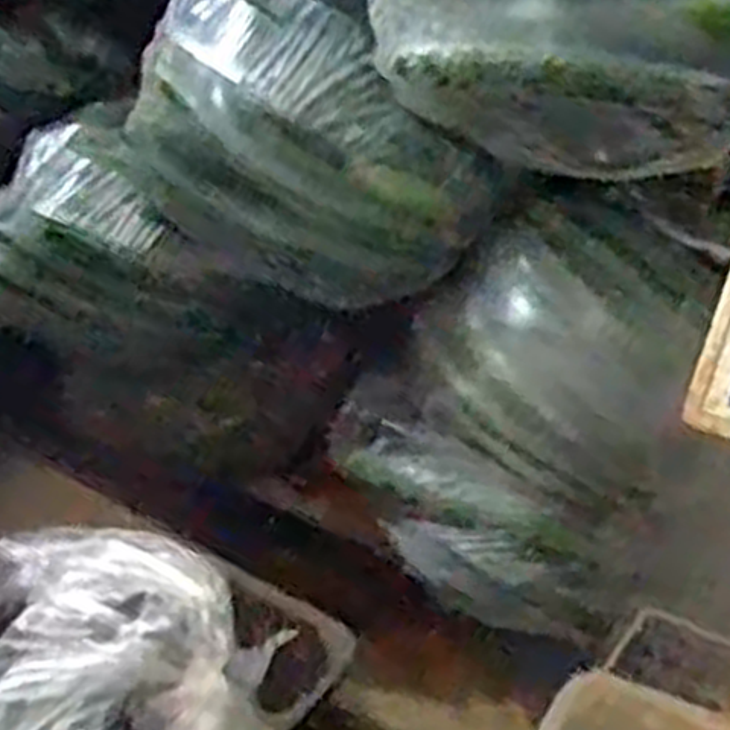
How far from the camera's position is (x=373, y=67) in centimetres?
103.3

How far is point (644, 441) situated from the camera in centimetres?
103.4

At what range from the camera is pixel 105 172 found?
1130mm

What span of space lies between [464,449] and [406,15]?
0.387m

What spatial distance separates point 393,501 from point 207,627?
32.4 cm

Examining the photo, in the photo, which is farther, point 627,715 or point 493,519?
point 493,519

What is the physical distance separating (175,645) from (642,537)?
440 mm

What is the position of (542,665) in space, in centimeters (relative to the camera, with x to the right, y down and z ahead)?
(16.2, 27.4, 106.0)

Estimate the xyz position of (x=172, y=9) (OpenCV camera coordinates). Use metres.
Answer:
(-0.171, -0.322, 1.106)

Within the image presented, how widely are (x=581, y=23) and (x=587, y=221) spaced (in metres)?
0.182

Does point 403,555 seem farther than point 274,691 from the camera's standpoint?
Yes

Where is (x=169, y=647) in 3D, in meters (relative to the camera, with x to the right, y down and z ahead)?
(-0.128, 0.188, 0.812)

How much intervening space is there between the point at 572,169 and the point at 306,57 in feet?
0.864

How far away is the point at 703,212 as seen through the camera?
992 millimetres

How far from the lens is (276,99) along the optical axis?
3.405 ft

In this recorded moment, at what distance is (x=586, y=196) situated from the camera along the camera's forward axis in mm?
994

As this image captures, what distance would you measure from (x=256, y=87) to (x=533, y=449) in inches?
15.67

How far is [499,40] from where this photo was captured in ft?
2.919

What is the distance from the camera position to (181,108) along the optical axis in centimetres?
106.6

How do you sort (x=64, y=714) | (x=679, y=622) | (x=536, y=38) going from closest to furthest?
(x=64, y=714) < (x=536, y=38) < (x=679, y=622)

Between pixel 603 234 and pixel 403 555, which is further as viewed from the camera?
pixel 403 555

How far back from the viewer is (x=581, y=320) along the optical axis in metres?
1.023

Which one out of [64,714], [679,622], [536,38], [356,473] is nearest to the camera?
[64,714]
